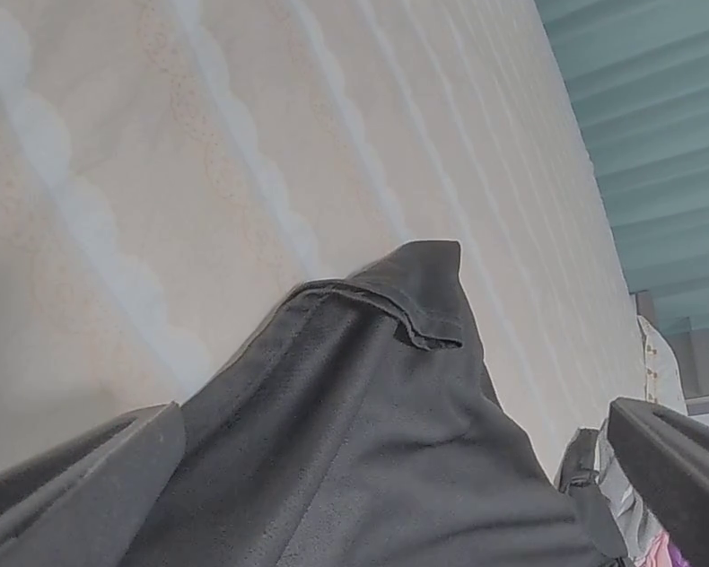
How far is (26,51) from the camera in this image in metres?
0.112

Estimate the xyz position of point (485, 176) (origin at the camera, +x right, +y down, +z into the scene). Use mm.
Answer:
(117, -94, 398)

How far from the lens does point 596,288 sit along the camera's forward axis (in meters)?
0.794

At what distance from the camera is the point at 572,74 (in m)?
1.305

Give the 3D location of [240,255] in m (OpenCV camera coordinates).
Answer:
(-0.043, -0.010, 0.176)

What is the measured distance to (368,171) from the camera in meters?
0.251

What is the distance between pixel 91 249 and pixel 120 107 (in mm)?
49

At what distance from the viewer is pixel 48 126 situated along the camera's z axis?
11.9 cm

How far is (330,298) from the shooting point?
8.12 inches

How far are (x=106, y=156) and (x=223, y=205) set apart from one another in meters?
0.048

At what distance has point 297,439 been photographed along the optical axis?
170 mm

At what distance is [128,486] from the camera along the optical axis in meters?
0.085

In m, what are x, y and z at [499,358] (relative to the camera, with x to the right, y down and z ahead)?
(0.114, 0.062, 0.363)

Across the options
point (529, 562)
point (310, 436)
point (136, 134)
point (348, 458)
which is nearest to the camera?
point (136, 134)

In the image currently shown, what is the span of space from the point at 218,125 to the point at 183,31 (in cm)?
4.0

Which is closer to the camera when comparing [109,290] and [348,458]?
[109,290]

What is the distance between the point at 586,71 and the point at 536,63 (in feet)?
2.253

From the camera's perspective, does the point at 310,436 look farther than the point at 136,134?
Yes

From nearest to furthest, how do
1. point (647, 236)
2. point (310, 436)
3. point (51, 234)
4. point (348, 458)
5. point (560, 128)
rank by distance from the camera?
point (51, 234)
point (310, 436)
point (348, 458)
point (560, 128)
point (647, 236)

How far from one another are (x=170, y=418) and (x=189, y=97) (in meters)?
0.116

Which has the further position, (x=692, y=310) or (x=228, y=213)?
(x=692, y=310)

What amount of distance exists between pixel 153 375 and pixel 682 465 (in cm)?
13.9

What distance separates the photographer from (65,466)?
7.4 centimetres
